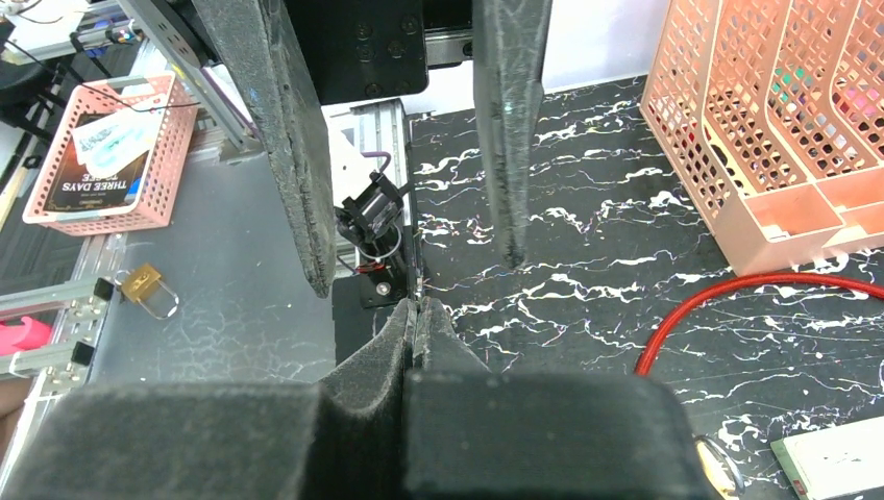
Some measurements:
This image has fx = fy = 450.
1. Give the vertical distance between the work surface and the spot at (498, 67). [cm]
49.1
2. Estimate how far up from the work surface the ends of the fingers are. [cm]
42.5
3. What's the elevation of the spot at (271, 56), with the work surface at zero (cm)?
50.1
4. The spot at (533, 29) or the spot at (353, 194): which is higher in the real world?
spot at (533, 29)
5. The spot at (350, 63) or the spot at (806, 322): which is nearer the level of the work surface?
spot at (806, 322)
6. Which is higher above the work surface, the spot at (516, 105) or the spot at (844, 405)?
spot at (516, 105)
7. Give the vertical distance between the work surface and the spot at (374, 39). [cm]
47.2
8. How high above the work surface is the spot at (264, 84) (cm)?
49.8
